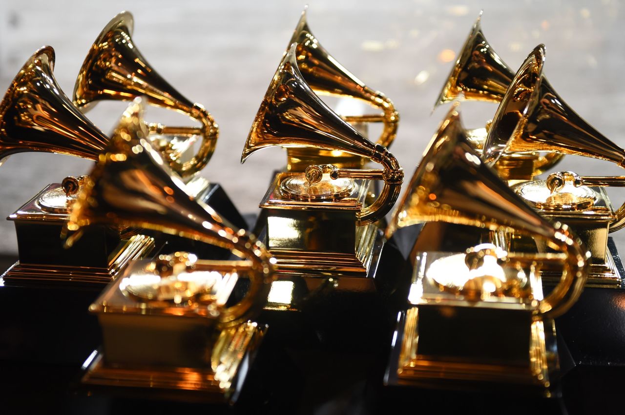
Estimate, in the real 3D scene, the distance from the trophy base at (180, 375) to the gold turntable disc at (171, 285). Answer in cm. 6.3 cm
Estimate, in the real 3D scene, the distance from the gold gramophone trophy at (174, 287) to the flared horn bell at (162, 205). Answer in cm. 5.8 cm
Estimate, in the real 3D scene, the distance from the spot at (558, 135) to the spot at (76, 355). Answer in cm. 43.6 cm
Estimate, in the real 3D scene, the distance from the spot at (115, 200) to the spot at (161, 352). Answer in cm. 10.9 cm
